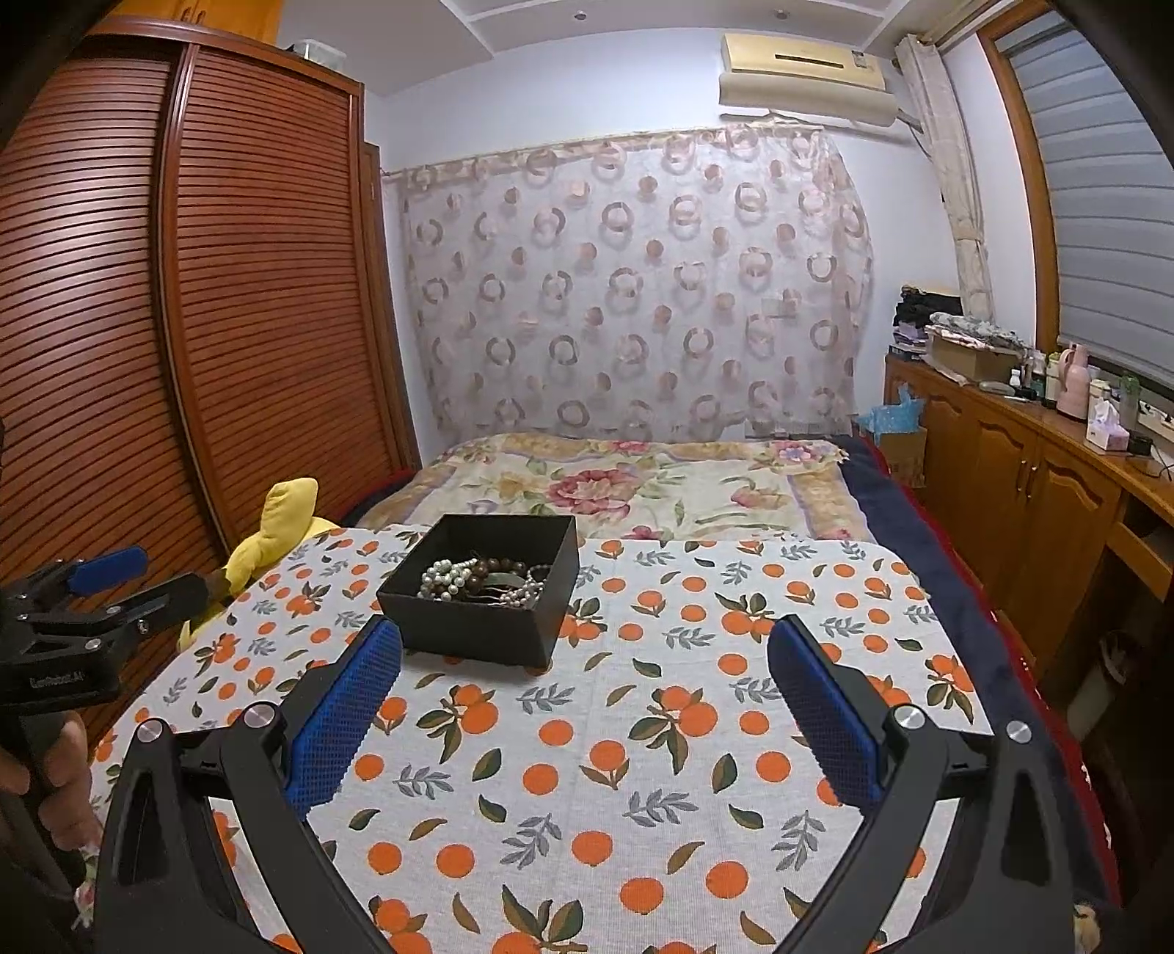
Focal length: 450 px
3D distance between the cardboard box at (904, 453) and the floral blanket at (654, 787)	72.9 inches
